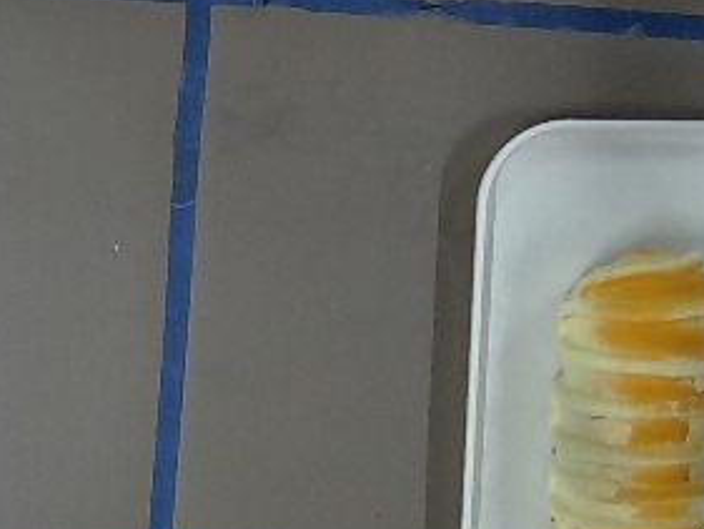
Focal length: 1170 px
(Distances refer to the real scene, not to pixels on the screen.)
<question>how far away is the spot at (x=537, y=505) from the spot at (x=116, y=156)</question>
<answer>233 mm</answer>
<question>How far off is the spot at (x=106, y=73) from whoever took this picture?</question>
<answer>452 mm</answer>
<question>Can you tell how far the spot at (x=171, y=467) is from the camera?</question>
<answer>483 mm</answer>
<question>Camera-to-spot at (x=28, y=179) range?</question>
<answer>453 mm</answer>
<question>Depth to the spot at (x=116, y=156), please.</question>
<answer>458 mm</answer>
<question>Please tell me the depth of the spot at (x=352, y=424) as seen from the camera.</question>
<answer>494 mm</answer>
